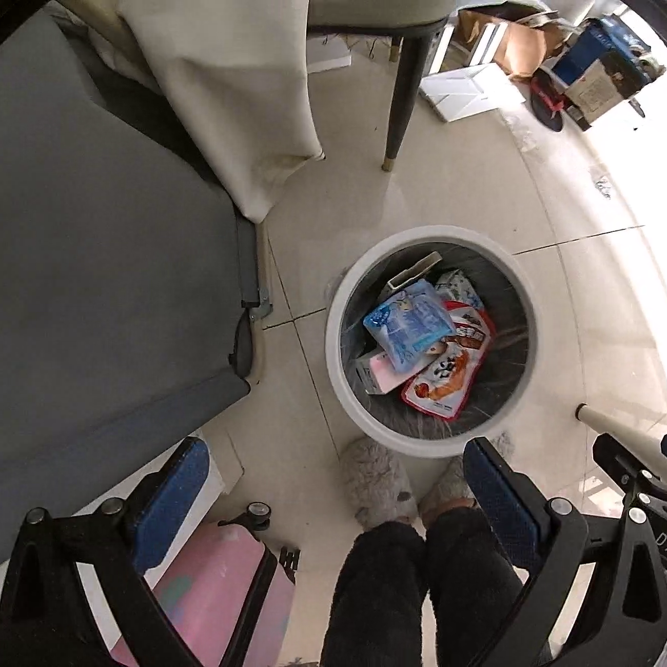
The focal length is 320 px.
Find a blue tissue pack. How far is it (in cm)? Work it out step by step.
Position in the image: (408, 323)
Edges: (382, 348), (443, 306)
Size in the image = sqrt((443 - 382)**2 + (348 - 306)**2) = 74 px
Real size ~ 8.3 cm
Depth = focal length * real size / size in the image = 320 * 8.3 / 74 = 35.9 cm
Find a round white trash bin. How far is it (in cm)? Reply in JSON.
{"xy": [531, 333], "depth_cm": 31.1}
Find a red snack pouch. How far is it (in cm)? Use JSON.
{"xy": [449, 374], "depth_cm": 39.3}
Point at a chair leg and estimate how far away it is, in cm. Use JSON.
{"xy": [400, 118], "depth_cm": 34.8}
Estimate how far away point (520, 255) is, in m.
0.543
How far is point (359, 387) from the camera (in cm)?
35.9
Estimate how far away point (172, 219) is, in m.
0.288
